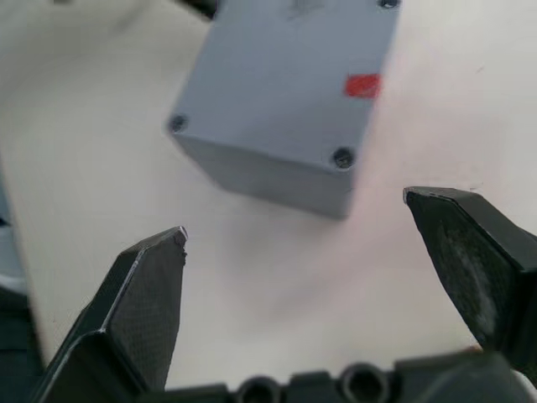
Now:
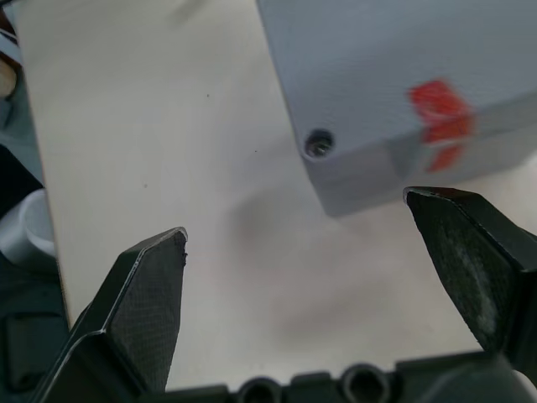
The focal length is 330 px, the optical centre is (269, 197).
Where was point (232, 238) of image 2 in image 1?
hidden
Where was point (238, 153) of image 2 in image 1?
[183, 181]
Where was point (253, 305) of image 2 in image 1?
[201, 313]
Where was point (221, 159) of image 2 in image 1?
[168, 187]
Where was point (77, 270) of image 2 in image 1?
[40, 297]
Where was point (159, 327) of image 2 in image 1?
on the gripper
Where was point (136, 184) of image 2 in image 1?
[93, 214]
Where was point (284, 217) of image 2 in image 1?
[224, 235]
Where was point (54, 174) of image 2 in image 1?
[14, 209]
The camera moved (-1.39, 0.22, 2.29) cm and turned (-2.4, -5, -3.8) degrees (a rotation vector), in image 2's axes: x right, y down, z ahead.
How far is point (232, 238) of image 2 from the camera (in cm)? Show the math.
In image 1: hidden, so can't triangulate
Depth ≈ 12.9 cm
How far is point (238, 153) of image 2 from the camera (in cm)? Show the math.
In image 1: (183, 181)
Lens distortion: small
Without the rotation = (183, 181) rotated by (2.4, 5, 3.8) degrees = (215, 163)
Shift in x = 215 - 238 = -23 px
Pixels from centre = 215 - 269 = -54 px
Depth = (focal length · move right - pixels from centre · move ahead) / shift = (330 · (-1.39) - (-54) · 2.29) / (-23) = (-458.7 - (-123.66)) / (-23) = -335.04 / (-23) = 14.6 cm
